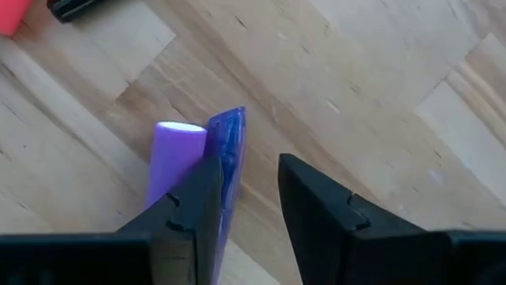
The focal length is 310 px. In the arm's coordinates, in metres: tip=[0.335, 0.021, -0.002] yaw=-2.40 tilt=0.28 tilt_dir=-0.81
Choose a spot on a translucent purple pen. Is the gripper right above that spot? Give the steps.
Translucent purple pen: at (230, 147)
Where the gripper would land: (250, 159)
Error right in the picture ≈ -0.007 m
Error up in the picture ≈ 0.007 m
Picture right, in the arm's axes = (cos(yaw), sin(yaw)) = (cos(-2.40), sin(-2.40)) = (-0.737, -0.675)
Picture up, in the arm's axes = (-sin(yaw), cos(yaw)) = (0.675, -0.737)
Move = error right * picture right + error up * picture up = -0.007 * (-0.737, -0.675) + 0.007 * (0.675, -0.737) = (0.010, 0.000) m
New position = tip + move = (0.335, 0.021) + (0.010, 0.000) = (0.345, 0.021) m
Length of the move = sqrt(0.010^2 + 0.000^2) = 0.010 m
Lined up (within 0.02 m)? 0.010 < 0.02, so yes
